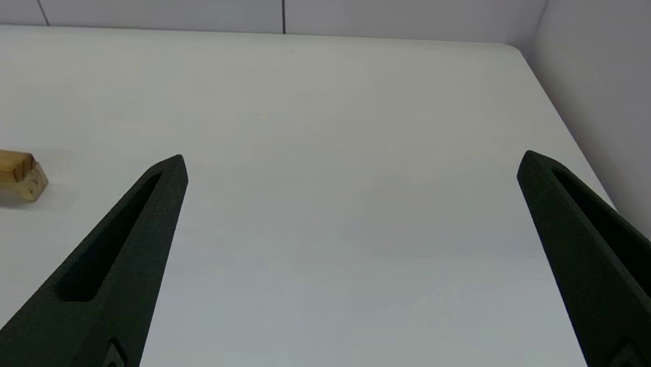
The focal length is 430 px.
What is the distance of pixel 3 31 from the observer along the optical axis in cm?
69.9

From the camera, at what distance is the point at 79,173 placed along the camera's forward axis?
456mm

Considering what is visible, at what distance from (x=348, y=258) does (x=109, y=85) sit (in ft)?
1.41

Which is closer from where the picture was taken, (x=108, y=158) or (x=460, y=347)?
(x=460, y=347)

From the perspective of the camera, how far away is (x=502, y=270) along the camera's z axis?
0.38 m

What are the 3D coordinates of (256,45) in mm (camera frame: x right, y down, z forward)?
(-111, -221, 689)

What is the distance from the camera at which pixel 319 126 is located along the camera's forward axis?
21.04 inches

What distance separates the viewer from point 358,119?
546mm

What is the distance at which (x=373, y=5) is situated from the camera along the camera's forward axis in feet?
2.16

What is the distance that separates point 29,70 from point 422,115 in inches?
22.25

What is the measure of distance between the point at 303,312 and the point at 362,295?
0.05 metres

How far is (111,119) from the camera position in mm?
531

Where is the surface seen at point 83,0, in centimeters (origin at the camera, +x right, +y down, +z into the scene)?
(-38.0, -28.7, 66.1)

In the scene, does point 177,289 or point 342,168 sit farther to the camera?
point 342,168

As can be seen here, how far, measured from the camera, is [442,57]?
0.68 m

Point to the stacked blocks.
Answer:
[2,173]

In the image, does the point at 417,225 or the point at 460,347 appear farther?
the point at 417,225

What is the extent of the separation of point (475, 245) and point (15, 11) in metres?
0.77
